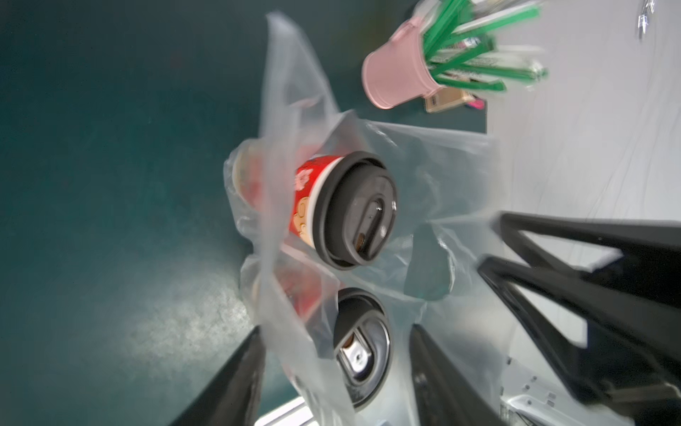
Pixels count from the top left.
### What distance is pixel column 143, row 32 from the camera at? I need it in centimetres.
23.7 centimetres

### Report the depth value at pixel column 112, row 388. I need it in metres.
0.233 metres

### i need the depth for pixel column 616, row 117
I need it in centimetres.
48.3 centimetres

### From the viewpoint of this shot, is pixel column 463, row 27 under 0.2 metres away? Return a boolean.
False

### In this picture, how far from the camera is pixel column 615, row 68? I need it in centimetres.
48.1 centimetres

